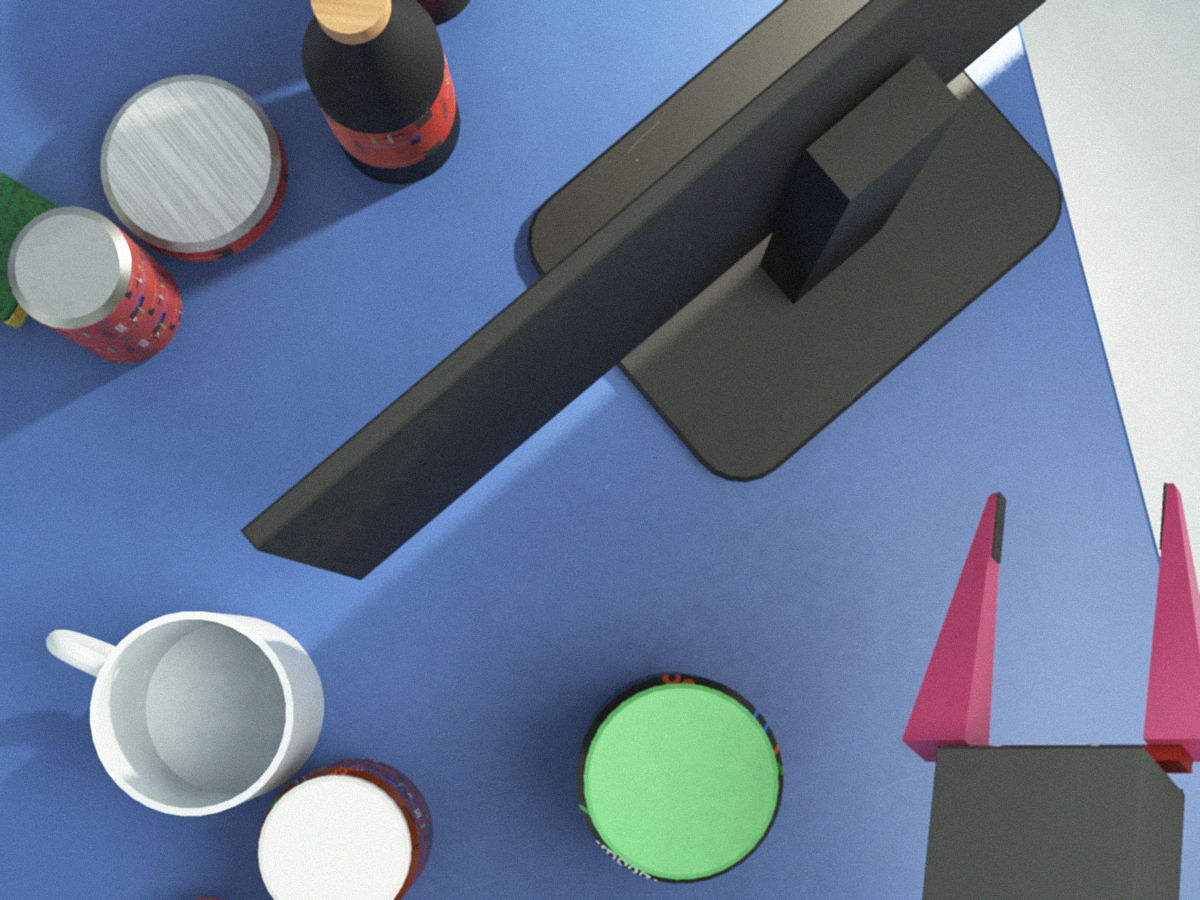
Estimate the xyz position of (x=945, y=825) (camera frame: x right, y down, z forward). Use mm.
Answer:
(115, 125, 815)

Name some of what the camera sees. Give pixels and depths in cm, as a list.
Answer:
- can [194, 168]: 114.5 cm

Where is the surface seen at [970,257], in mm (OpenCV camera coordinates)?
(177, -92, 1166)

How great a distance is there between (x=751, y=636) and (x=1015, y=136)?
271 millimetres

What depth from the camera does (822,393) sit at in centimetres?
116.1

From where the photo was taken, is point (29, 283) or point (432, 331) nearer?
point (29, 283)

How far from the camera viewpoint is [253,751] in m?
1.153

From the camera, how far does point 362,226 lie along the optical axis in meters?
1.178

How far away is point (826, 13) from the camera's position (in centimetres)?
117.6

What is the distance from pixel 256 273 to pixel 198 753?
23.1 cm

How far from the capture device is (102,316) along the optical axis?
3.421 ft

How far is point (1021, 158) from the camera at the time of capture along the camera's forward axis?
1.170 m

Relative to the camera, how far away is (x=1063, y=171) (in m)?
2.097

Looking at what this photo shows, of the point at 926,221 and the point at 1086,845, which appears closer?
the point at 1086,845

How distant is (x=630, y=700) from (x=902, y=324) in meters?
0.258

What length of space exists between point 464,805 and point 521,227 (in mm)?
278

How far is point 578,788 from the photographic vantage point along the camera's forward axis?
3.376 feet

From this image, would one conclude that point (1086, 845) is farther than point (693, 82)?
No
